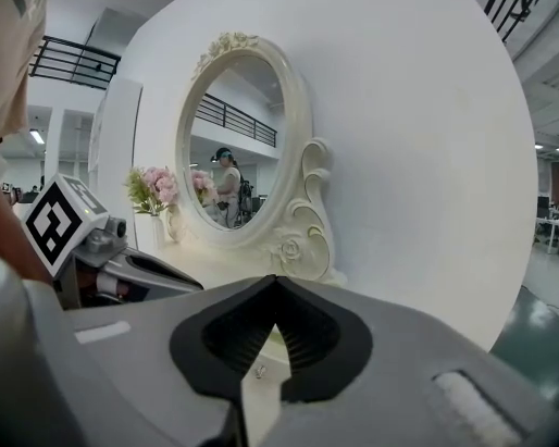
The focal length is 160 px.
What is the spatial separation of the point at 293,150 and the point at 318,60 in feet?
0.857

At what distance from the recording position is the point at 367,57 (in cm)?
23.7

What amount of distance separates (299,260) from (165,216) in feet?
1.834

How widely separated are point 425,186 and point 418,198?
3.0 cm

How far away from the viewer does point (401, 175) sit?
0.931 feet

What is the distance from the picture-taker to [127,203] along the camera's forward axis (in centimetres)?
90.5

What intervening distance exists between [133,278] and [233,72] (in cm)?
61.1

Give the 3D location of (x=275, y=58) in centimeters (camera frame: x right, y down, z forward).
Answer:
(-0.8, -39.5, 27.9)

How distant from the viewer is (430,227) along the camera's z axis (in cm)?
27.8

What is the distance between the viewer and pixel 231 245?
0.449 metres

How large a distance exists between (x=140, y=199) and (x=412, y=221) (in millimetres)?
794

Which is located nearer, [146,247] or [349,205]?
[349,205]

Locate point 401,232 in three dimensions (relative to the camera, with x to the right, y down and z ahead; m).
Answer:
(0.259, 0.026, 0.307)

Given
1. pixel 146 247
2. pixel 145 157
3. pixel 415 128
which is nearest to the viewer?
pixel 415 128

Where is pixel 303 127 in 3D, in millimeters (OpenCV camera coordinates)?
(51, -193, 297)

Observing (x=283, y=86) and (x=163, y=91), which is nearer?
(x=283, y=86)

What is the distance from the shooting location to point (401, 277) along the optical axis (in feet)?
1.051

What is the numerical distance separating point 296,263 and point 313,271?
0.041 metres

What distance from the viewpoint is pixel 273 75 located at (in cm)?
31.6

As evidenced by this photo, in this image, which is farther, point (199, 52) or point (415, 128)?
point (199, 52)

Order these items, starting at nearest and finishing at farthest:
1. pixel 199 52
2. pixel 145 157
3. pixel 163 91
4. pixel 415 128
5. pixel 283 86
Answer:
pixel 415 128
pixel 283 86
pixel 199 52
pixel 163 91
pixel 145 157

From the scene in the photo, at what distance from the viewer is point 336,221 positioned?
36.5cm

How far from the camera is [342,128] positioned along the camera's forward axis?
0.314 m
